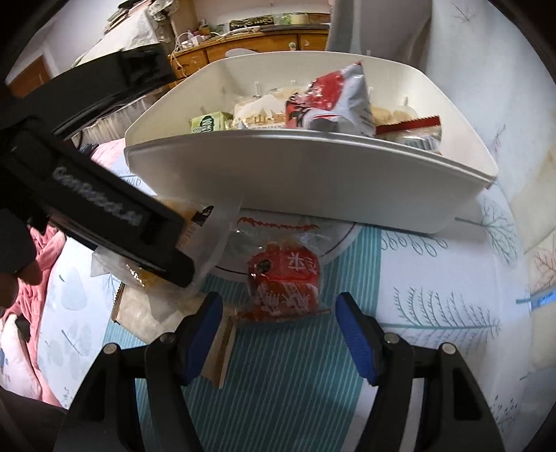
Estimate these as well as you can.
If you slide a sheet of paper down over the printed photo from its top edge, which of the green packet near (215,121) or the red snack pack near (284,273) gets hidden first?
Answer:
The green packet
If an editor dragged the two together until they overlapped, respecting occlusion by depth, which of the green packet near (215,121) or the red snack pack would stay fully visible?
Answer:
The red snack pack
